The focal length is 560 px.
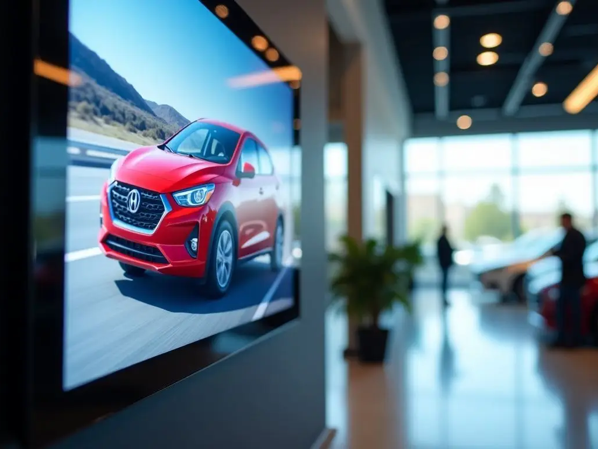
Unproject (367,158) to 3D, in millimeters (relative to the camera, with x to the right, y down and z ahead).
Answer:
(862, -832, 7104)

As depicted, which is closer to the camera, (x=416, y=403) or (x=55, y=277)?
(x=55, y=277)

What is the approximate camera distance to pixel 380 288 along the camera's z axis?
5.98 m

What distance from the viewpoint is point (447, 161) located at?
15039 mm

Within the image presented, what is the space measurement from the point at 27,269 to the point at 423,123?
14.7 meters

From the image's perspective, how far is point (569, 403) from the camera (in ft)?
14.6

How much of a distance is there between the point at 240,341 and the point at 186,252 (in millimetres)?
605

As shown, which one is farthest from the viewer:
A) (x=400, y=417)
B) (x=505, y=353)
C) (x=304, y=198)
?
(x=505, y=353)

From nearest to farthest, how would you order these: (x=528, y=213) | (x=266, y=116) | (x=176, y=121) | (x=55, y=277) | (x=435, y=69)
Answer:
(x=55, y=277) < (x=176, y=121) < (x=266, y=116) < (x=435, y=69) < (x=528, y=213)

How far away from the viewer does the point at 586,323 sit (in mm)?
6467

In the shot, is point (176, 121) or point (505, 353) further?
point (505, 353)

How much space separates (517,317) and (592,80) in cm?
395

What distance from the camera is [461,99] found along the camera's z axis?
42.4 ft

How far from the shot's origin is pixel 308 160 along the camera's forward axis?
347 cm

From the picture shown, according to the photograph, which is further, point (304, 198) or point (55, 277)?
point (304, 198)

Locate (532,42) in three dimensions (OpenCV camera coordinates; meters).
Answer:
(3.75, -2.91, 8.83)

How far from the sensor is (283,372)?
3012 mm

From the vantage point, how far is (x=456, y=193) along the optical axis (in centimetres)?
1506

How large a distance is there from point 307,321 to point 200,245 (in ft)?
5.69

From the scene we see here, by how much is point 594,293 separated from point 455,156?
356 inches

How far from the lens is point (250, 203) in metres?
2.35

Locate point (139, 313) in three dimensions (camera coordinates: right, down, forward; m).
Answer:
(-0.44, 0.24, 1.59)

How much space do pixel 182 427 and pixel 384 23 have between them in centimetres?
775
